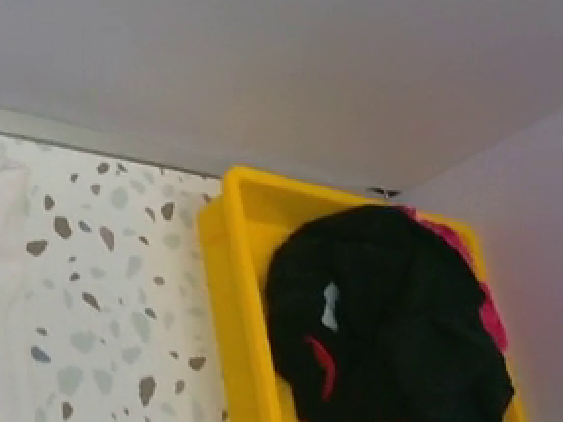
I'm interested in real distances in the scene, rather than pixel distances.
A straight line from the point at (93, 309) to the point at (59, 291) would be 0.03 meters long.
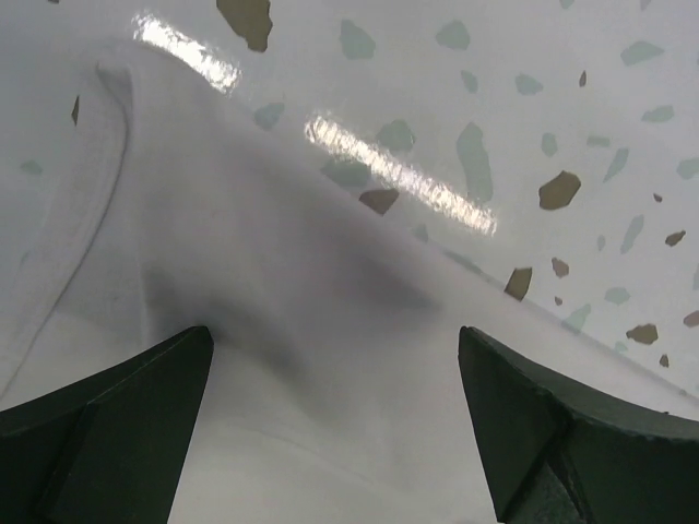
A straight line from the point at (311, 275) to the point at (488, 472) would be 0.09 meters long.
